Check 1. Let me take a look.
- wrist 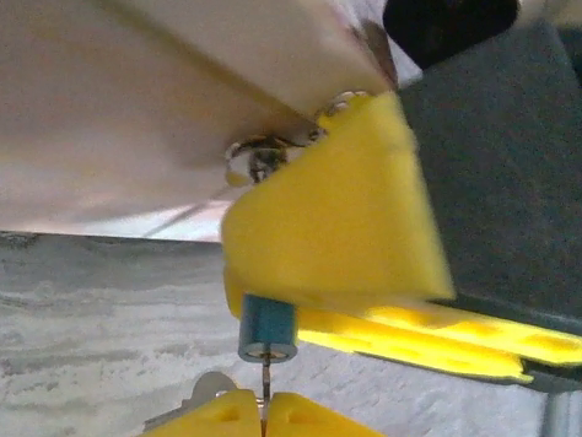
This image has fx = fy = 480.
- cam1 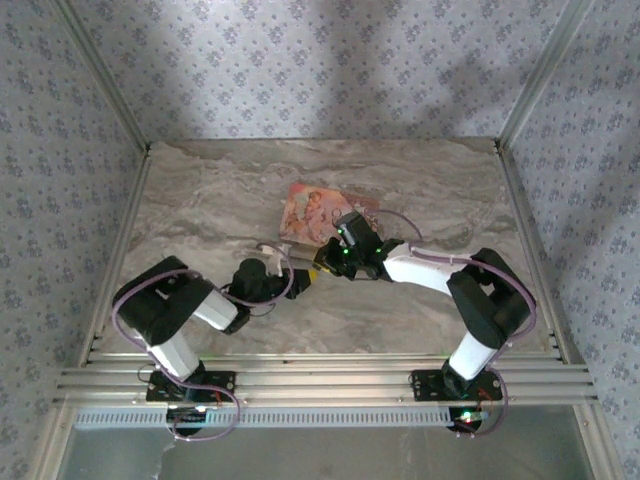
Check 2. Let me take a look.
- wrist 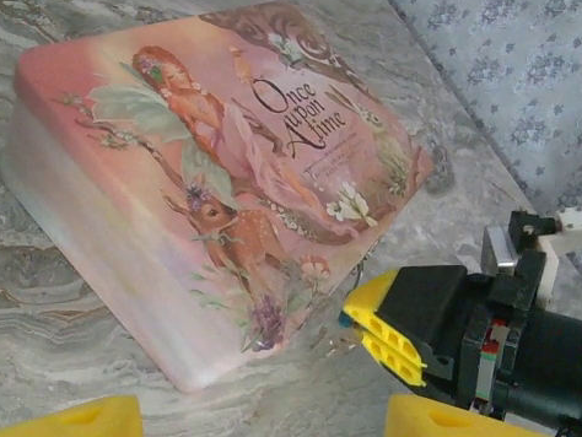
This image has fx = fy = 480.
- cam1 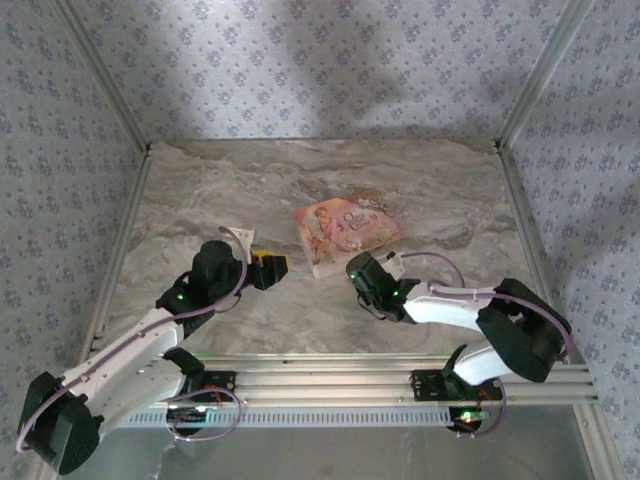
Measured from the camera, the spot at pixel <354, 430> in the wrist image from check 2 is 0.314 metres away.
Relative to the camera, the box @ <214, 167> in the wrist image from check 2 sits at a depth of 0.241 metres.
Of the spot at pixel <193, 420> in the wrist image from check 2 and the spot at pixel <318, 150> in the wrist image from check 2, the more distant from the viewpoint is the spot at pixel <318, 150> in the wrist image from check 2.
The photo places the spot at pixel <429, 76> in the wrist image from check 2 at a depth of 0.719 metres.
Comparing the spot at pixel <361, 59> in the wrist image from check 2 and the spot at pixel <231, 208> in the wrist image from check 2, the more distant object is the spot at pixel <361, 59> in the wrist image from check 2.
